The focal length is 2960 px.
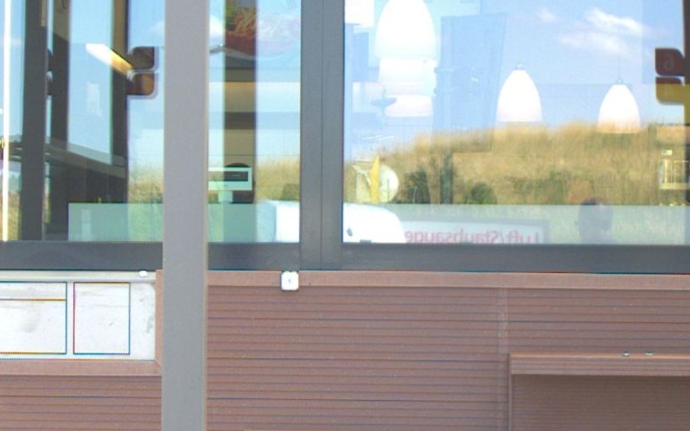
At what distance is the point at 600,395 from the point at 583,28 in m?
7.52

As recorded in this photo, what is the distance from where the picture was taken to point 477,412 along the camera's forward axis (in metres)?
11.2

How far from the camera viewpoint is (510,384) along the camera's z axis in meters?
11.2

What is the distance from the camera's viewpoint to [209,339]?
9665mm

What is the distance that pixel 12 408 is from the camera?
37.0 feet

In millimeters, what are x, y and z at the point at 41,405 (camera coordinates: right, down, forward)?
(-1159, 721, 11276)

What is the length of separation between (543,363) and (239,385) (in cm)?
121

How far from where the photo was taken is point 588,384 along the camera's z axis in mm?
10839

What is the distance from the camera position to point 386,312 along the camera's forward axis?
1123 cm

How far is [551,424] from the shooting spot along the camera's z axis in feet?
36.5

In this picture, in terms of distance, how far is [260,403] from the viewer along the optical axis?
36.8ft

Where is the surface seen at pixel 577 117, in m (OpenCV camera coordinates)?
(1.54, -0.64, 19.74)

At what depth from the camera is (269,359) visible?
36.9 feet

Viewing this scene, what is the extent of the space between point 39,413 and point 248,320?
35.0 inches

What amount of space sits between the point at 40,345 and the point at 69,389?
0.67ft

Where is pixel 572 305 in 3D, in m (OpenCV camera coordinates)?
(0.86, 0.34, 11.20)
